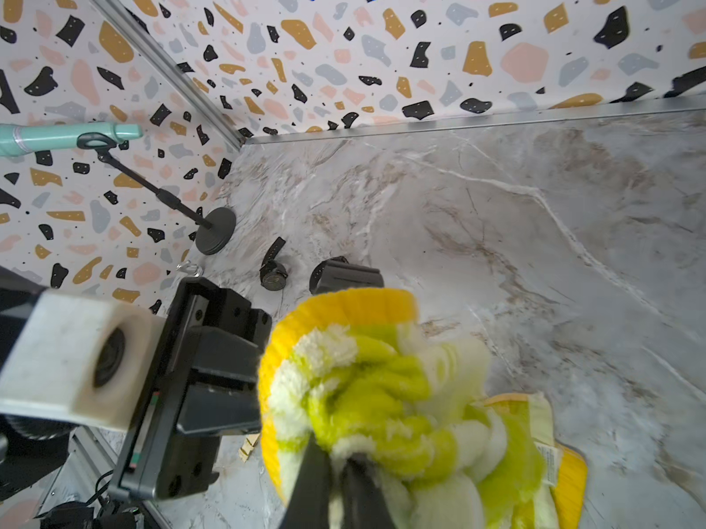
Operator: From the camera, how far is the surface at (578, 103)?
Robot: 45 centimeters.
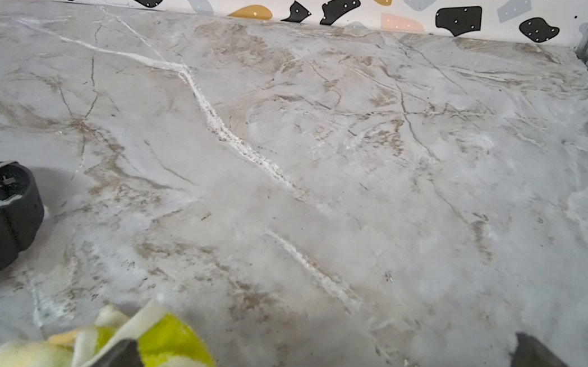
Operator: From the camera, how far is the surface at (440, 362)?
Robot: 18 centimeters.
